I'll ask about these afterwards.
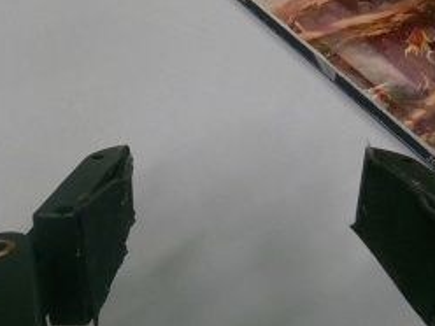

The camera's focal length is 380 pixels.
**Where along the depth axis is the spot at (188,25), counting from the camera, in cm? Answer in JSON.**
{"answer_cm": 18.2}

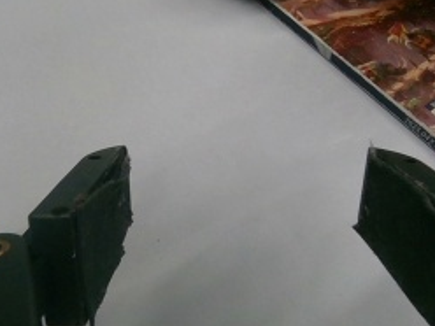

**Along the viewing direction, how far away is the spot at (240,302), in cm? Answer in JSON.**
{"answer_cm": 12.4}

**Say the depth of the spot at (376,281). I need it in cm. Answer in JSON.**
{"answer_cm": 13.2}

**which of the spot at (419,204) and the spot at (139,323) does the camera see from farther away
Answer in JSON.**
{"answer": "spot at (139,323)"}

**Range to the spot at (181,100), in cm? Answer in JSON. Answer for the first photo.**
{"answer_cm": 15.6}

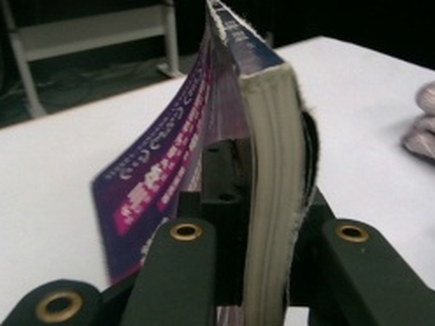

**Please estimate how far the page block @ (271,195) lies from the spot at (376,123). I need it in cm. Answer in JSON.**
{"answer_cm": 37.8}

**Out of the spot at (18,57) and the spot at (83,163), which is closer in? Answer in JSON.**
{"answer": "spot at (83,163)"}

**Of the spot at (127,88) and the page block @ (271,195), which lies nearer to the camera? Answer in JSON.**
{"answer": "page block @ (271,195)"}

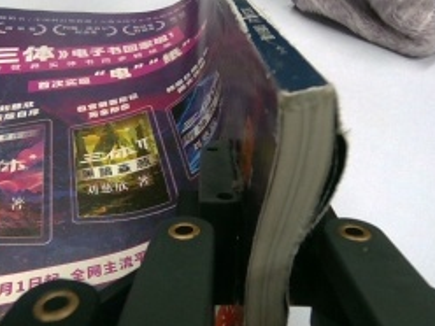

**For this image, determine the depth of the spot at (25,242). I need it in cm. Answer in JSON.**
{"answer_cm": 13.8}

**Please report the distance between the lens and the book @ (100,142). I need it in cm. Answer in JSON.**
{"answer_cm": 17.5}

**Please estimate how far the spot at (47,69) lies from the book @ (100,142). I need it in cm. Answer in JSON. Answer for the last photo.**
{"answer_cm": 6.9}

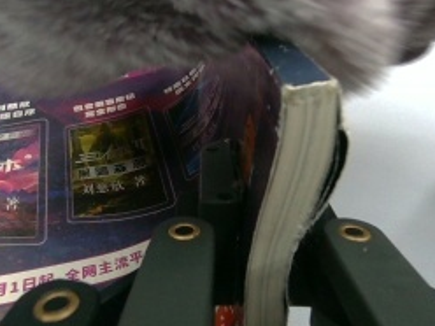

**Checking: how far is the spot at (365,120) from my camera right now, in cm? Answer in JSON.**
{"answer_cm": 21.6}

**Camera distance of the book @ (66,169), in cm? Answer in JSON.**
{"answer_cm": 16.4}

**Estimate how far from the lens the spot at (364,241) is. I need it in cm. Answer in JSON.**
{"answer_cm": 7.1}

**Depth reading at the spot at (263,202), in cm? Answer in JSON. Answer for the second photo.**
{"answer_cm": 14.5}

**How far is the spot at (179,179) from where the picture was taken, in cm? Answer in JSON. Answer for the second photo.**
{"answer_cm": 14.7}

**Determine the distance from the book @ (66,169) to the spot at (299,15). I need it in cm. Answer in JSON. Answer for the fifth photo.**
{"answer_cm": 12.1}

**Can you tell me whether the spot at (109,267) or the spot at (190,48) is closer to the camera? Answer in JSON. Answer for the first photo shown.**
{"answer": "spot at (109,267)"}

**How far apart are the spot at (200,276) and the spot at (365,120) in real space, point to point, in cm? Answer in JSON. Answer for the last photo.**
{"answer_cm": 18.3}

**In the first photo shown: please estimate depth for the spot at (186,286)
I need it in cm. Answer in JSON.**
{"answer_cm": 11.7}

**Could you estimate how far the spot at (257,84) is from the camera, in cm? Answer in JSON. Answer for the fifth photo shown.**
{"answer_cm": 7.2}

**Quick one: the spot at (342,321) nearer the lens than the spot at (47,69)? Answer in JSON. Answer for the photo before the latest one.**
{"answer": true}

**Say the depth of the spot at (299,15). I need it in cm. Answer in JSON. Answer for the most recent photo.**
{"answer_cm": 8.7}

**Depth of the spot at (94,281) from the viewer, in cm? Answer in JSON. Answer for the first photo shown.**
{"answer_cm": 7.3}

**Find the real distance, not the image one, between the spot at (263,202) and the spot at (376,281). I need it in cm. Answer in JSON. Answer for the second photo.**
{"answer_cm": 4.7}

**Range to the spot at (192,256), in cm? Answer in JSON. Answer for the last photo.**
{"answer_cm": 6.6}

